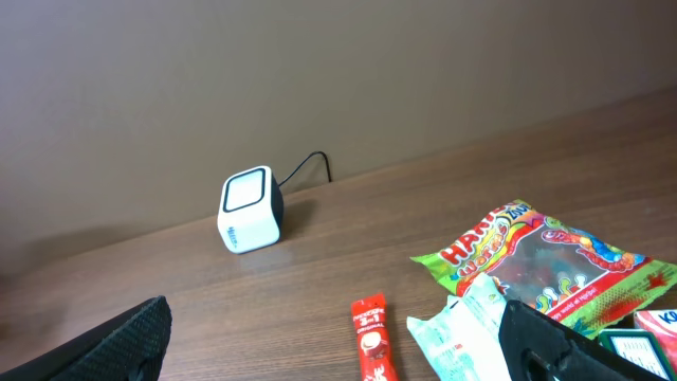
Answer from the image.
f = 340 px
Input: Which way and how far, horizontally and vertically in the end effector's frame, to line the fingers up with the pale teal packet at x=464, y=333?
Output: 0.094 m to the right, 0.127 m down.
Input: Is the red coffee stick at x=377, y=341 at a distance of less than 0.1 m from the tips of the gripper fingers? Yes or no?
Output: No.
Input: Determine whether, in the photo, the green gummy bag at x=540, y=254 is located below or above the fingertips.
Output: Above.
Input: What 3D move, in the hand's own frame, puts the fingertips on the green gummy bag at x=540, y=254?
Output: 0.172 m to the right, 0.098 m down, 0.168 m forward.
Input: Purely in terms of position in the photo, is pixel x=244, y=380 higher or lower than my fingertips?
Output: Lower.
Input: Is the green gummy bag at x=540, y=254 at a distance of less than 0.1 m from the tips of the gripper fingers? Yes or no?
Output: No.
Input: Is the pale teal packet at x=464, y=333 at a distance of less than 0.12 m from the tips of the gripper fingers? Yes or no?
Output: No.
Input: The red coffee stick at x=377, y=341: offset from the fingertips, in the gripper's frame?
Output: 0.034 m to the right, 0.161 m down, 0.135 m forward.
